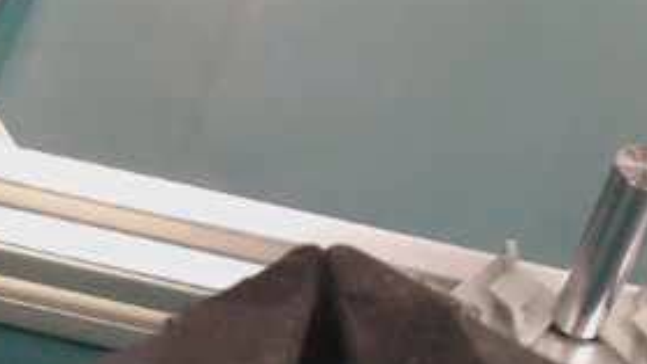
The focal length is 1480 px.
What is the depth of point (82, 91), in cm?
39.6
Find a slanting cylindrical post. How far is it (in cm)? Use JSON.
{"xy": [613, 239], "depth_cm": 30.4}
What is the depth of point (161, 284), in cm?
32.9
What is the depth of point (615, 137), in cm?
40.8
